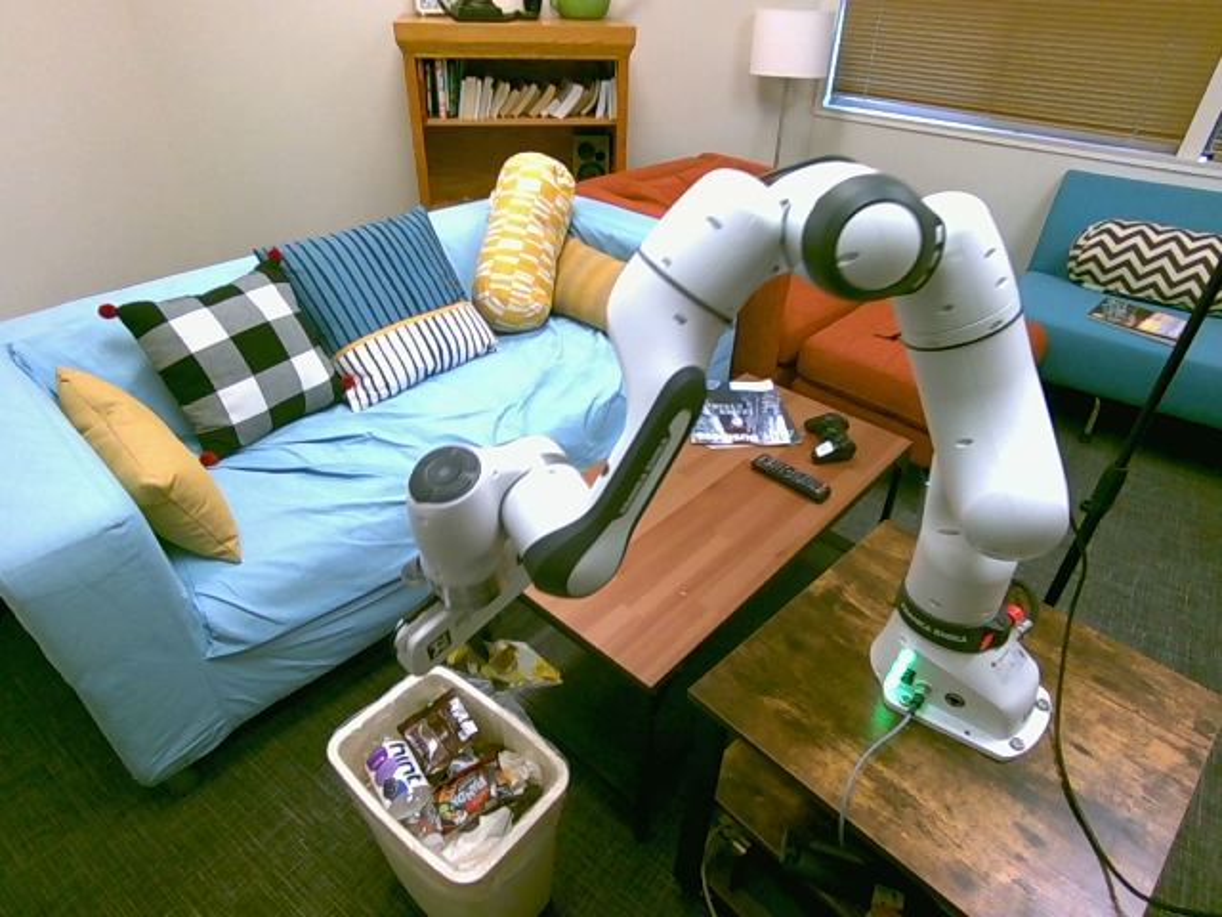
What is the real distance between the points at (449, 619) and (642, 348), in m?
0.369
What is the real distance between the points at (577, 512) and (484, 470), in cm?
9.9
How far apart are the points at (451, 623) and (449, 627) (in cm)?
0.5
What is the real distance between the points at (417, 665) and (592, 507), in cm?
28.6
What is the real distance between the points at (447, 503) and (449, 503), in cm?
0.2
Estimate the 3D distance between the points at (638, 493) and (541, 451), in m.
0.133
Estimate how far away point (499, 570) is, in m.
0.809
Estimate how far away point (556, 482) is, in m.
0.761
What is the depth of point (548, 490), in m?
0.752
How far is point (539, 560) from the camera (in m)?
0.712
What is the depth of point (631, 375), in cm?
69.0
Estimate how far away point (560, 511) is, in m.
0.731
